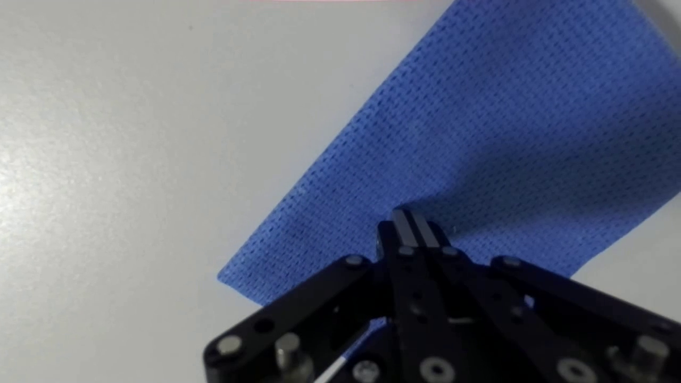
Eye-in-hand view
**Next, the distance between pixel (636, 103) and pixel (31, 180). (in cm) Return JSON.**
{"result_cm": 25.1}

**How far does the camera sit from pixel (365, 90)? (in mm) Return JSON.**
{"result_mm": 163}

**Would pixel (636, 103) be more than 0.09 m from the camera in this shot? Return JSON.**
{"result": true}

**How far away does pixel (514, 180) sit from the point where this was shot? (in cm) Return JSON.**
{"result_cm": 16.7}

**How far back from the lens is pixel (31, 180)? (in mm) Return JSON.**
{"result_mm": 166}

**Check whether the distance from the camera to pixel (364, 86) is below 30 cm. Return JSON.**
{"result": true}

